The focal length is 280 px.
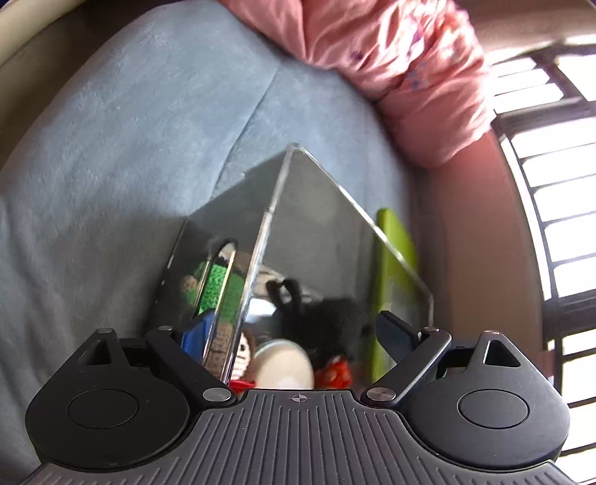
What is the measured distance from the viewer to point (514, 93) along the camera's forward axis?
766 millimetres

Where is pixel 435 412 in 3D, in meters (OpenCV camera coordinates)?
(0.032, 0.038, 0.051)

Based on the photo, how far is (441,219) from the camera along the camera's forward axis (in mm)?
746

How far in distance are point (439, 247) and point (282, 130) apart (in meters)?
0.548

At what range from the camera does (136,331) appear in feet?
0.617

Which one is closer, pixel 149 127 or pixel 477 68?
pixel 149 127

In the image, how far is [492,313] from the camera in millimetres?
563

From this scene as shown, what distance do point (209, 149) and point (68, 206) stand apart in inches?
6.32

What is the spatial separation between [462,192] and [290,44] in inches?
25.47

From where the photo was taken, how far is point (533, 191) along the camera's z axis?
1.991 ft

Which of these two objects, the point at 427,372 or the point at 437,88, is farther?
the point at 437,88

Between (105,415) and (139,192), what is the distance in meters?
0.207

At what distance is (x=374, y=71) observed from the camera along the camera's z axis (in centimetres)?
46.1

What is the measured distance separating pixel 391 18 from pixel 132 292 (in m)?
0.544

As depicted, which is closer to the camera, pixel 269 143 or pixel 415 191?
pixel 269 143

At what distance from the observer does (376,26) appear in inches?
13.56

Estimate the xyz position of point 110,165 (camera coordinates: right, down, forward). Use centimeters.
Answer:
(-15.8, -6.8, 18.7)

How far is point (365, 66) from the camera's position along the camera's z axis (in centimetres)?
44.0

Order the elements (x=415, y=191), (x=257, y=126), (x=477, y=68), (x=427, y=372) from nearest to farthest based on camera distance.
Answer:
(x=427, y=372) → (x=257, y=126) → (x=477, y=68) → (x=415, y=191)

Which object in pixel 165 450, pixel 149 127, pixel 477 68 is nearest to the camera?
pixel 165 450

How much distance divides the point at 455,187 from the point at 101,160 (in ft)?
2.883

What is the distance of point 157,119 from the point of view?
0.743 ft

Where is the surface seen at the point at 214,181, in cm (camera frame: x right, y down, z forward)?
(-8.9, -6.8, 27.6)
